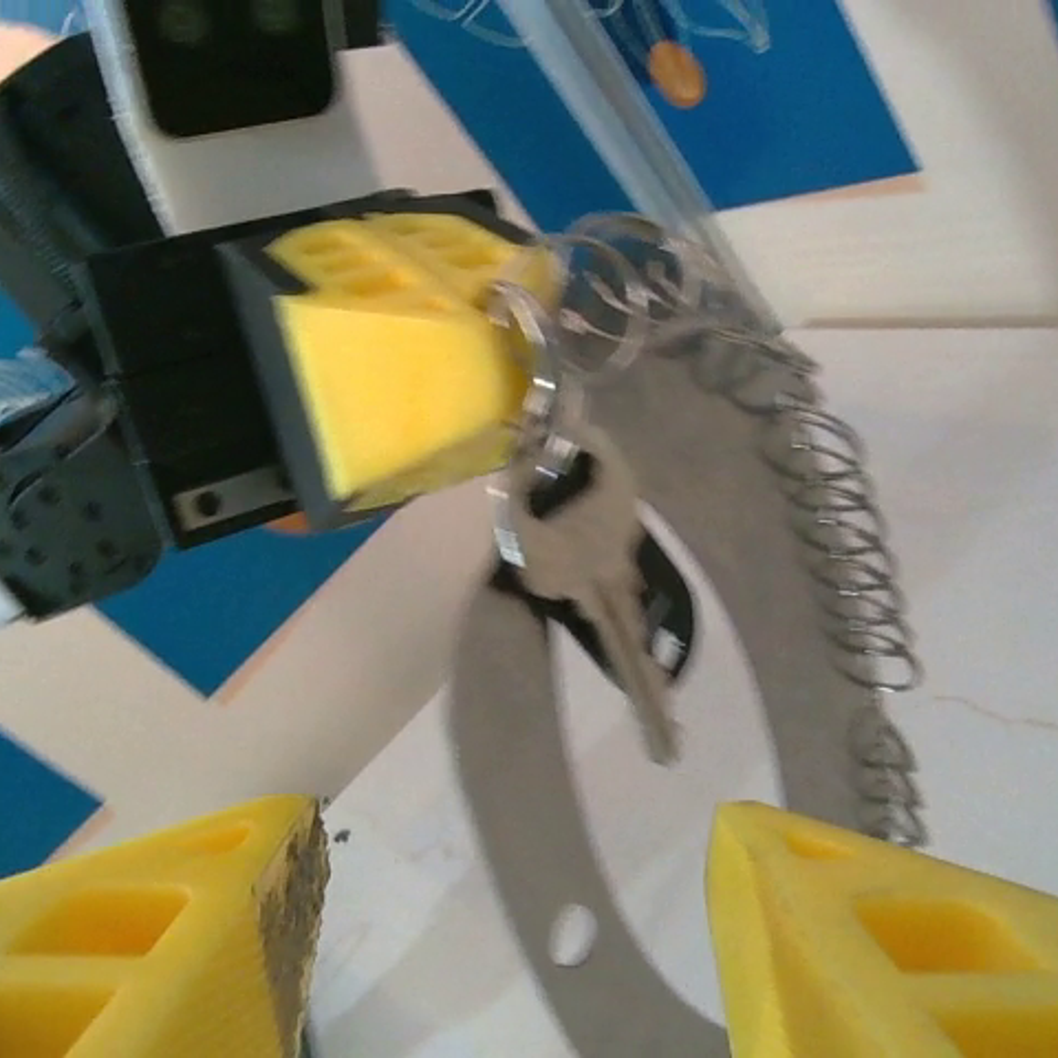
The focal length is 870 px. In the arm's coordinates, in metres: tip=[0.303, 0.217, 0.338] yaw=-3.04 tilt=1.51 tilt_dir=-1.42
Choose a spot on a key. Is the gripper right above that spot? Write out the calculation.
Key: at (576, 549)
Going straight down, the gripper lands: below the picture
Error right in the picture ≈ 0.014 m
Error up in the picture ≈ 0.040 m
Picture right, in the arm's axes = (cos(yaw), sin(yaw)) = (cos(-3.04), sin(-3.04)) = (-0.995, -0.101)
Picture up, in the arm's axes = (-sin(yaw), cos(yaw)) = (0.101, -0.995)
Move = error right × picture right + error up × picture up = 0.014 × (-0.995, -0.101) + 0.040 × (0.101, -0.995) = (-0.010, -0.041) m
New position = tip + move = (0.303, 0.217) + (-0.010, -0.041) = (0.293, 0.176) m
Length of the move = √((-0.010)² + (-0.041)²) = 0.042 m
Lined up (within 0.02 m)? 0.042 ≥ 0.02, so no
